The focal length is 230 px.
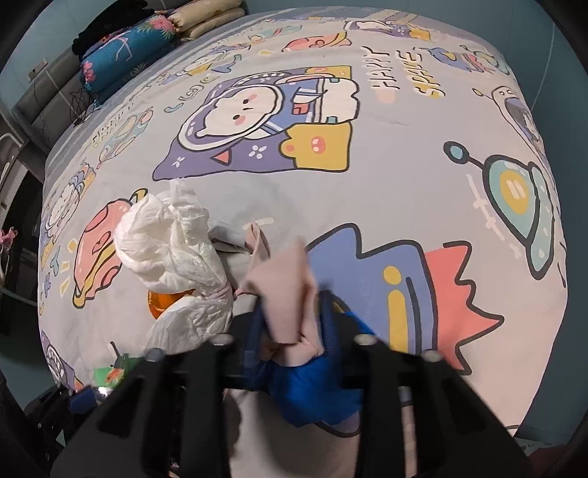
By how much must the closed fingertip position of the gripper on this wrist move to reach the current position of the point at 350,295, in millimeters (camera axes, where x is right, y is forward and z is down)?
(36, 13, 1)

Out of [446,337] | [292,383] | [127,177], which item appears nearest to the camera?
[292,383]

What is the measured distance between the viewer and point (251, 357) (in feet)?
0.23

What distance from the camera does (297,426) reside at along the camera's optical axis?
0.09 metres

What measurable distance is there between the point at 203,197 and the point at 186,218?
0.10m

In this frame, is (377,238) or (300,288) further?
(377,238)

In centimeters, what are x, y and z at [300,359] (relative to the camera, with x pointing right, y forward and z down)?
(0.3, 9.4, 5.6)

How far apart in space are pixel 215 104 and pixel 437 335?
395 mm

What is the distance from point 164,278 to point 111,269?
155 mm

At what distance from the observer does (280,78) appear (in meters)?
0.29

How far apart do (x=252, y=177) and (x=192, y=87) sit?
1.179ft

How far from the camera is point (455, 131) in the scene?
183 millimetres

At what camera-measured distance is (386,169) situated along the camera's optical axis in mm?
179

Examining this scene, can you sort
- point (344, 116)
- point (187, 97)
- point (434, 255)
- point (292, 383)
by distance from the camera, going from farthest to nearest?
point (187, 97) > point (344, 116) > point (434, 255) > point (292, 383)

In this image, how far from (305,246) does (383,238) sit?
0.06 m

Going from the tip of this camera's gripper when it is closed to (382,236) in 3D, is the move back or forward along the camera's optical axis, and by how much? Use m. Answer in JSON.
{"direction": "forward", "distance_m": 0.026}

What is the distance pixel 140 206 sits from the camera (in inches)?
4.34

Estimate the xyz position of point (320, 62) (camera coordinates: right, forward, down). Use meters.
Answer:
(0.045, 0.301, -0.305)

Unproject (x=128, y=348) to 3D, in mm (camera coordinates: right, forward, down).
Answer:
(-151, 147, 100)

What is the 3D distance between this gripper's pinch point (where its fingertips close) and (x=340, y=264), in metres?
0.04

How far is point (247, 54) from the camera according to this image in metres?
0.40

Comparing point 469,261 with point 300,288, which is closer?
point 300,288

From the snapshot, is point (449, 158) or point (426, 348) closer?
point (426, 348)

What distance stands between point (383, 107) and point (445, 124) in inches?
3.01

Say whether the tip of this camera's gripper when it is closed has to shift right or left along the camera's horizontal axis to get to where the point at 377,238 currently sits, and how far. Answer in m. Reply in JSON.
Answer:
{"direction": "right", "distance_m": 0.059}

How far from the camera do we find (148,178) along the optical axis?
0.818ft

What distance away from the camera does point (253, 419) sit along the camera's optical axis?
113 mm
